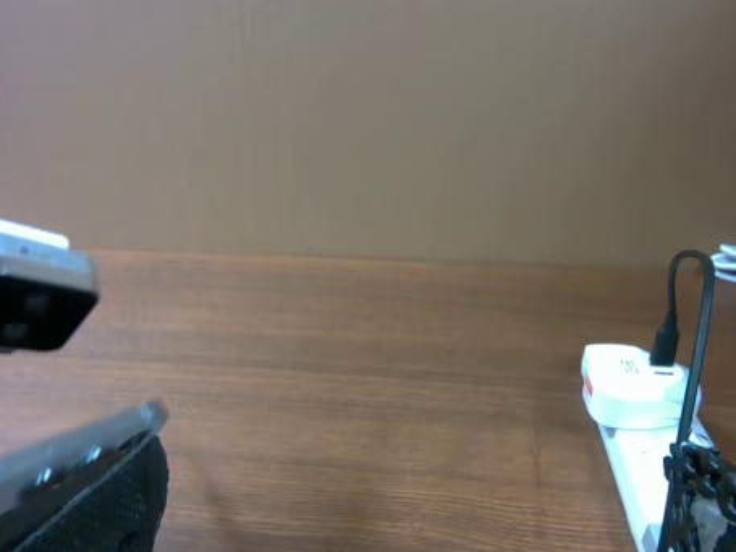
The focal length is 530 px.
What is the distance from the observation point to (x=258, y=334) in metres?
0.501

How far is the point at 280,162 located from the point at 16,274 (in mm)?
433

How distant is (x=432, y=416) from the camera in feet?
1.268

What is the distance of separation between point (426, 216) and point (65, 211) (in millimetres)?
452

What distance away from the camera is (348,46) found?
558mm

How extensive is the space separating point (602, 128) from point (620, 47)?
82 mm

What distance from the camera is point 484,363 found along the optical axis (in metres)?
0.446

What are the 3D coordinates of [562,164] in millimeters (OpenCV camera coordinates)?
(220, -127, 575)

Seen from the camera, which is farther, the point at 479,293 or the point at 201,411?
the point at 479,293

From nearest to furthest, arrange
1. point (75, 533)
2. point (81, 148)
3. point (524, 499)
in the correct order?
point (75, 533), point (524, 499), point (81, 148)

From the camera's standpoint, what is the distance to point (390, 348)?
0.470 m

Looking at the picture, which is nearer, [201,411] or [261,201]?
[201,411]

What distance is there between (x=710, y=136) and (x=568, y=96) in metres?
0.165

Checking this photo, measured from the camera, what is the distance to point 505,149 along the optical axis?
579 millimetres

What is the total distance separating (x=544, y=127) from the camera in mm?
561

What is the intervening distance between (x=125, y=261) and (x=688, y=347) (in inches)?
24.79

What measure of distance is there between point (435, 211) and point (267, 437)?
346mm

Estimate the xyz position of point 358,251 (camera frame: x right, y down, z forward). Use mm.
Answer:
(-10, -30, 659)

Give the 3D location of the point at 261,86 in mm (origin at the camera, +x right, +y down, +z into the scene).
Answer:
(-115, -208, 590)

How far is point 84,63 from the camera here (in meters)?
0.609

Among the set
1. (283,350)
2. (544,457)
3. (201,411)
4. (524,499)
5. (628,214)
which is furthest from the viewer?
(628,214)

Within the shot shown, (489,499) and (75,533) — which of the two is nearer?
(75,533)

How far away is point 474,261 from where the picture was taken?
25.25 inches
